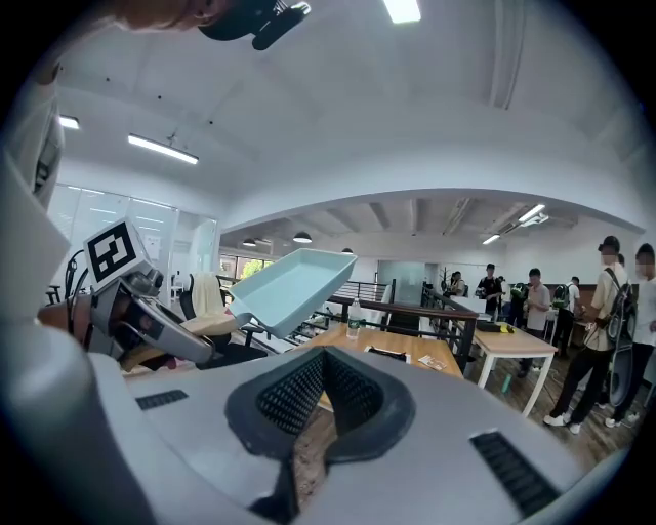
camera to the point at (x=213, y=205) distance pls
118.9 inches.
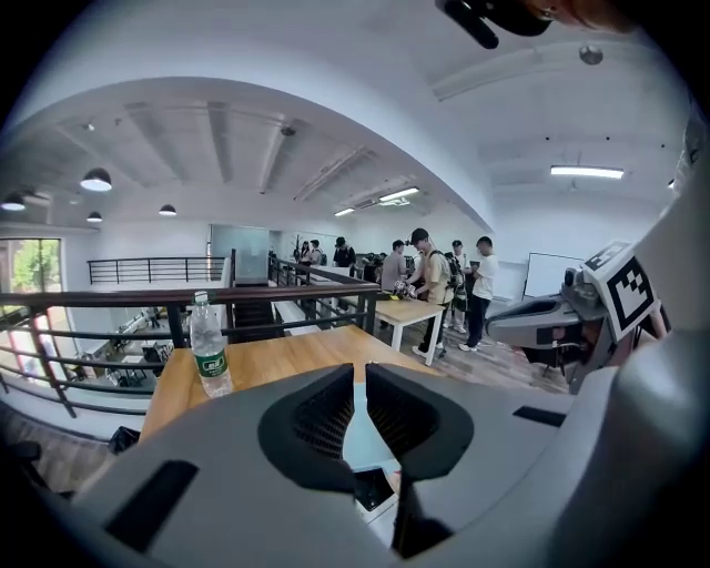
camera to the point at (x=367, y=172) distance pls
150.6 inches.
